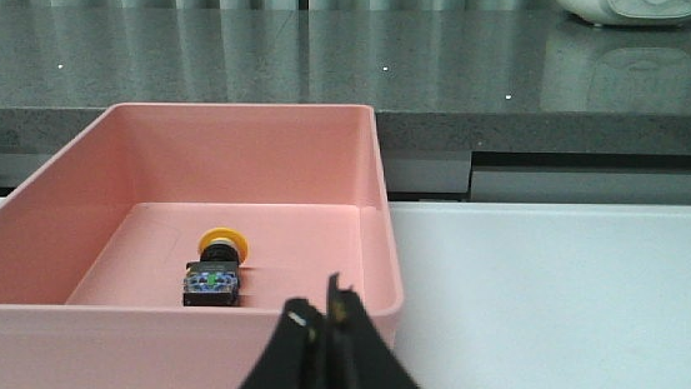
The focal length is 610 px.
Sliding the camera sideways to centre the button located at (216, 268), which way should it move, right or left?
=> left
Panning which way, left or right, would be sensible if you want the button located at (216, 268) centred in the shot?
=> left
